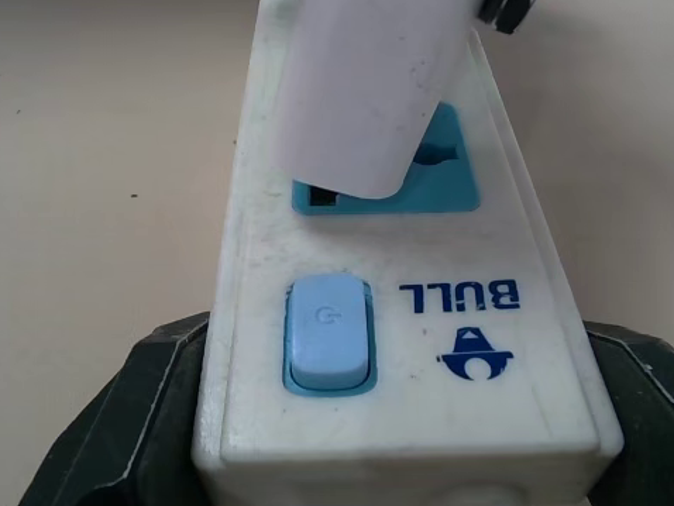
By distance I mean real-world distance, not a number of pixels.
[INFO] measured distance the spot at (423, 371) to the spot at (516, 224): 3.2 cm
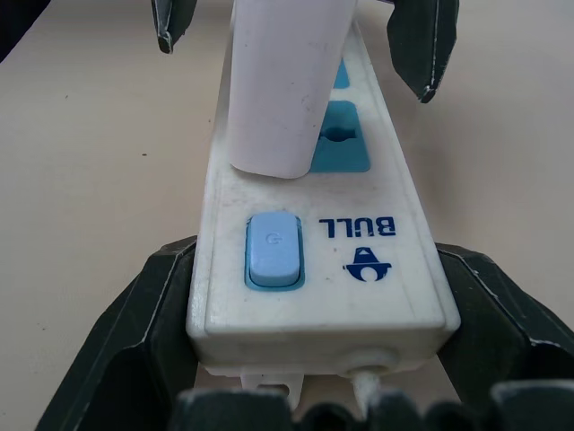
[INFO] measured distance the spot at (134, 295) to the spot at (22, 370): 5.6 cm
